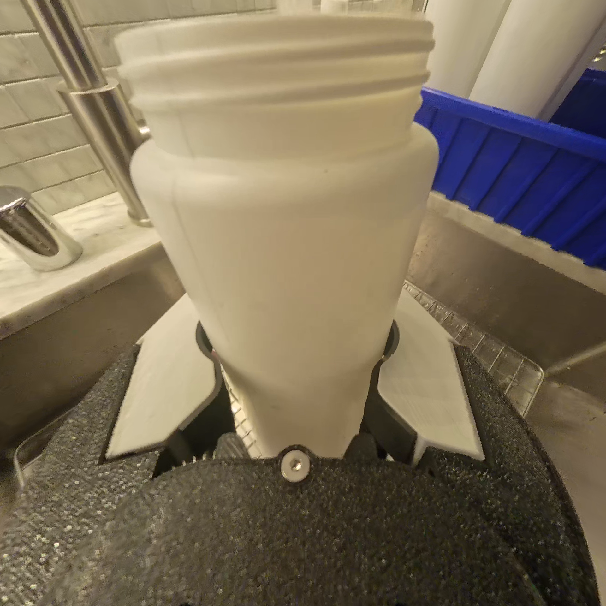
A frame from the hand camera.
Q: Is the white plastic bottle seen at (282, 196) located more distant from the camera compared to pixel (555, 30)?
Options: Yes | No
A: No
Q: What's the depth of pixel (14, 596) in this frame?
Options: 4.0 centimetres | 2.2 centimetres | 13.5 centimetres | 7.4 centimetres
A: 4.0 centimetres
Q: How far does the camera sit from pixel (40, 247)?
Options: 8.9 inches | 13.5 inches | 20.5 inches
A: 8.9 inches
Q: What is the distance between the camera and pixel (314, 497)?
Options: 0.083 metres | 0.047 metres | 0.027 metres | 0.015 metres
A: 0.047 metres
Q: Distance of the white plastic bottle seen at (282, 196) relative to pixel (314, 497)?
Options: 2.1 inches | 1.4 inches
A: 2.1 inches
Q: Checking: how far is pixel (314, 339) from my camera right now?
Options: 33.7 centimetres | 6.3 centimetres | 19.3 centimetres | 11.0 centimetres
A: 6.3 centimetres
